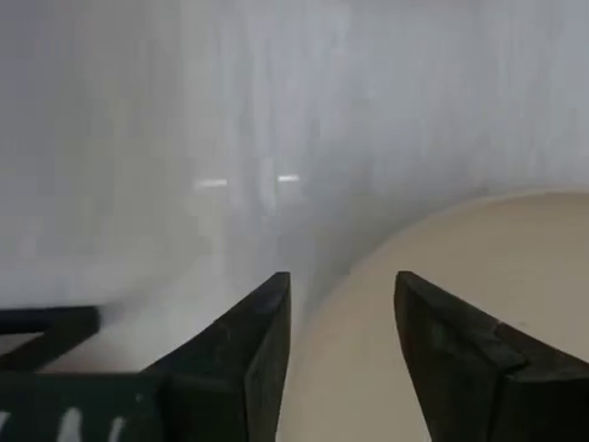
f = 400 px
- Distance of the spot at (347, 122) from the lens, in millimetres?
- 179 millimetres
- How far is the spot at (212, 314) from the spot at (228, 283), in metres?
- 0.018 metres
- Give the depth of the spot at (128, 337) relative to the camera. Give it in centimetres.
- 20.2 centimetres
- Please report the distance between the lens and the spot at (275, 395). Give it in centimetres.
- 8.0 centimetres
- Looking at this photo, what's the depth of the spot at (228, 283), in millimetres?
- 193 millimetres
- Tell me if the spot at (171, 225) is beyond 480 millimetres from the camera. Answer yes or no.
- no
